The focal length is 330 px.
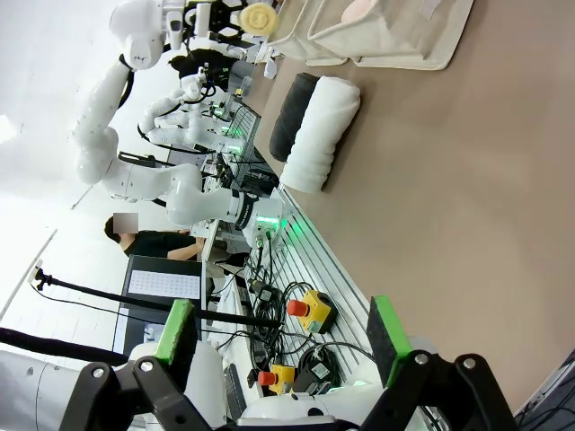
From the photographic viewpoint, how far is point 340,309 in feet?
2.336

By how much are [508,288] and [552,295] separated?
45mm

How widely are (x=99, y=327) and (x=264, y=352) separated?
113.73 inches

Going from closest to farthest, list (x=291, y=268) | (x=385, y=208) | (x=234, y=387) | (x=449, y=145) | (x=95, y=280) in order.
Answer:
(x=449, y=145) < (x=385, y=208) < (x=291, y=268) < (x=234, y=387) < (x=95, y=280)

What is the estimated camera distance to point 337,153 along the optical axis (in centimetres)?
59.1

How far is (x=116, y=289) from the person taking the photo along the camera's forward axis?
3607 mm

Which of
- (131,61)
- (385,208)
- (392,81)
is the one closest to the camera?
(385,208)

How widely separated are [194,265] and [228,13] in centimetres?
116.9

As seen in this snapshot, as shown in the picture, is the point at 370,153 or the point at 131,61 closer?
the point at 370,153

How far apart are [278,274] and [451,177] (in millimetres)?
805

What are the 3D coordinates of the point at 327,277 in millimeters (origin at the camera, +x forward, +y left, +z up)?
(797, -98, -139)

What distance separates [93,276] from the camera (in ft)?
11.856

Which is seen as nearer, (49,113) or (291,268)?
(291,268)

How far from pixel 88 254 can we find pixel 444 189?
4637 mm

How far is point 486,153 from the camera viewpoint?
0.953 feet

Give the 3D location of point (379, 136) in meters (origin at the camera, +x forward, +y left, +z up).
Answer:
(0.480, -0.142, 0.133)

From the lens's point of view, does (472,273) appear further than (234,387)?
No

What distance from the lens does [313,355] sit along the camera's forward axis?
72.6 cm

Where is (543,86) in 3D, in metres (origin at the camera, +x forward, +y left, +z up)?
(0.227, -0.251, 0.133)

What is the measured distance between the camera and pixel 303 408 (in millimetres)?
399

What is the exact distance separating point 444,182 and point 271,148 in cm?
48.2

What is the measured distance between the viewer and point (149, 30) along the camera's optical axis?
582mm

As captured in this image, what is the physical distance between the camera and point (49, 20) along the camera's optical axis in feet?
10.399
